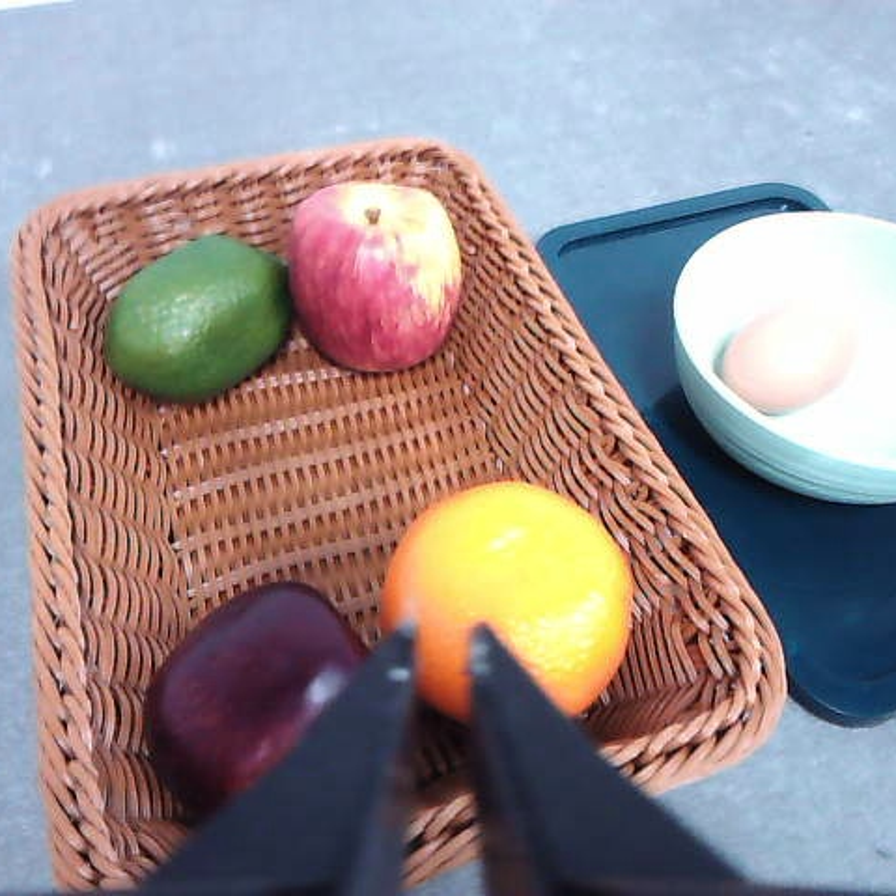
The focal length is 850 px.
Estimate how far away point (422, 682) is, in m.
0.242
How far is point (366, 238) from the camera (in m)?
0.316
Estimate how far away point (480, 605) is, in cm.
23.6
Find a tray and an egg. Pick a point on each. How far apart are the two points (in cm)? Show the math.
Tray: at (167, 508), depth ≈ 31.9 cm
Egg: at (788, 355), depth ≈ 34.9 cm
Offset in the image plane ≈ 25.3 cm
Depth offset = 34.9 - 31.9 = 3.0 cm
Distance = √(offset in the image plane² + depth offset²) = √(25.3² + 3.0²) = 25.5 cm
